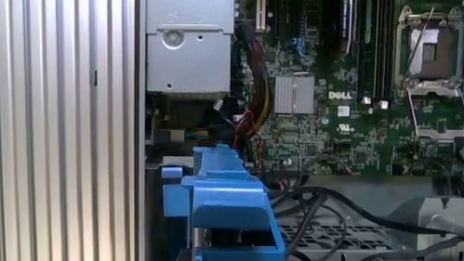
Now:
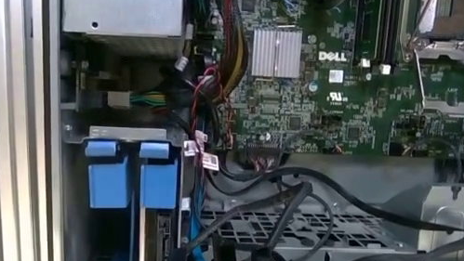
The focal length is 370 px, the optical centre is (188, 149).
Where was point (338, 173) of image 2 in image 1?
[350, 190]
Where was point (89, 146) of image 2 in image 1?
[163, 171]
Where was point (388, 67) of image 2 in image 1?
[386, 103]
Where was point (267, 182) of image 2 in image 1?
[290, 199]
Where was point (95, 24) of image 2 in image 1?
[169, 85]
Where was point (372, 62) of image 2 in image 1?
[372, 99]
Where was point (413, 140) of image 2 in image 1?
[411, 162]
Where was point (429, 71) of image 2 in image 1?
[421, 105]
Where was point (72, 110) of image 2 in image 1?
[149, 144]
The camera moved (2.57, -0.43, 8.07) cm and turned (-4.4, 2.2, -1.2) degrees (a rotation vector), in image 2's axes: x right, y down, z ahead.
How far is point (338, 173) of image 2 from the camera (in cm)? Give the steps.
Match in image 1: (350, 190)
Lens distortion: small
With the camera's turn undone = (350, 190) rotated by (4.4, -2.2, 1.2) degrees = (332, 164)
Shift in y = 164 - 173 = -9 px, too small to triangulate
Estimated depth ~ 37.6 cm
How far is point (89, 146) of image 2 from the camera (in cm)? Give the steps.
Match in image 1: (163, 171)
Lens distortion: small
With the camera's turn undone = (163, 171) rotated by (4.4, -2.2, 1.2) degrees = (149, 142)
Shift in x = 149 - 89 = 60 px
Pixels from centre = 149 - 188 = -39 px
Depth = (focal length * move right - pixels from centre * move ahead) / shift = (370 * 2.57 - (-39) * 8.07) / 60 = (950.9 - (-314.73)) / 60 = 1265.63 / 60 = 21.1 cm
